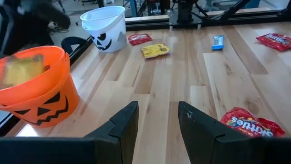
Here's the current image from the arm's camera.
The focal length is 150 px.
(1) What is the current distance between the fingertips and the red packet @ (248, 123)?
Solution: The gap is 20.1cm.
